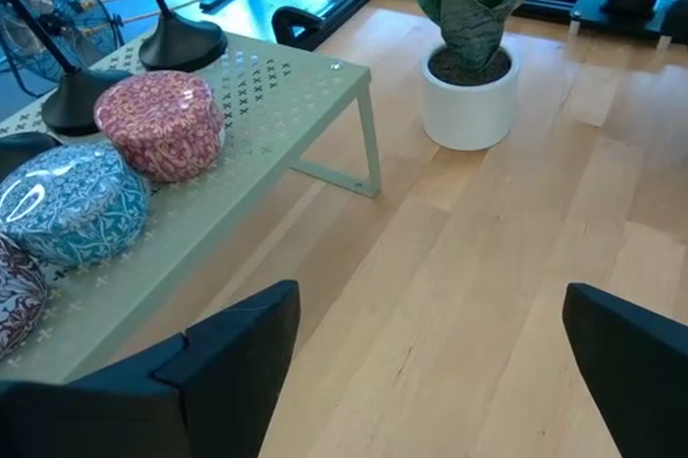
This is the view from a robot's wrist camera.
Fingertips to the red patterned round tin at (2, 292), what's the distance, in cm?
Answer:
18.8 centimetres.
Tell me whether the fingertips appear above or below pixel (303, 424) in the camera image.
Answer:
Above.
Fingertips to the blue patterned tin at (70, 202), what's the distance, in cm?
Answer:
18.4 centimetres.
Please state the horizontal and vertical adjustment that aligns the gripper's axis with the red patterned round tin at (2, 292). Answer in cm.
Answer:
Left by 17.4 centimetres; down by 3.3 centimetres.
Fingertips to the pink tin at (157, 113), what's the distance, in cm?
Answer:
19.7 centimetres.
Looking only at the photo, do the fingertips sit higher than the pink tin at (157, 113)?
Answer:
No.
